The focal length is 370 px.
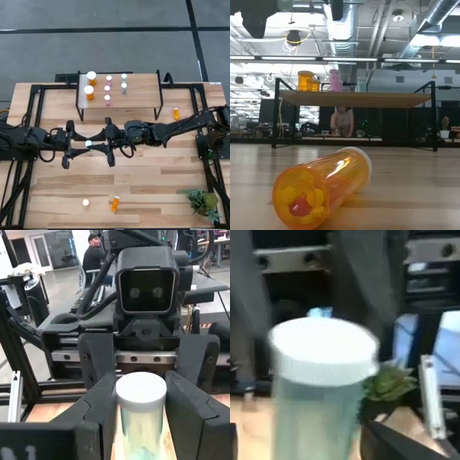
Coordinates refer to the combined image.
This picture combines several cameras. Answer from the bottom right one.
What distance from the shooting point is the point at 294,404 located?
0.279ft

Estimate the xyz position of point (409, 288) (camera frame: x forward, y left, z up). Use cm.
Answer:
(18.9, -2.9, 2.6)

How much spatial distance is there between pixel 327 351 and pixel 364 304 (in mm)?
36

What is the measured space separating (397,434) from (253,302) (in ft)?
0.18

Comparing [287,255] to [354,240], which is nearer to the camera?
[354,240]

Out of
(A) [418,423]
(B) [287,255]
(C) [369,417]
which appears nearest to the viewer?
(B) [287,255]

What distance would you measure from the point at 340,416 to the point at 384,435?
1.6 cm

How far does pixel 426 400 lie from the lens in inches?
27.38

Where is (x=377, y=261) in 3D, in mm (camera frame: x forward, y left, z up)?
(122, -9, 26)

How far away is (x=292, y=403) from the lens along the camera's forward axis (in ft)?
0.28

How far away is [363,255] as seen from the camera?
0.407 feet

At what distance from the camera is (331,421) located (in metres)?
0.09

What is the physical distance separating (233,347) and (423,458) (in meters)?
0.07

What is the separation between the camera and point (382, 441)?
0.302 feet

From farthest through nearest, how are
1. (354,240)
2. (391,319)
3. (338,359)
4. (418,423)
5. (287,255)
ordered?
(418,423) > (287,255) > (354,240) > (391,319) > (338,359)

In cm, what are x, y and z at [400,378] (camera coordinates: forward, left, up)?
(62.4, -8.5, -5.5)

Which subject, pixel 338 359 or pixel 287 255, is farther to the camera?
pixel 287 255

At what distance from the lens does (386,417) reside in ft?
2.16

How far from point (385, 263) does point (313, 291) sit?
5.6 cm

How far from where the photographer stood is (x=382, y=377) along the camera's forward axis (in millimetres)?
619

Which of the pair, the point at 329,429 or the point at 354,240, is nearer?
the point at 329,429

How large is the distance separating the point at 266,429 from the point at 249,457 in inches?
3.22

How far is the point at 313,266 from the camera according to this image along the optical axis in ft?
0.53
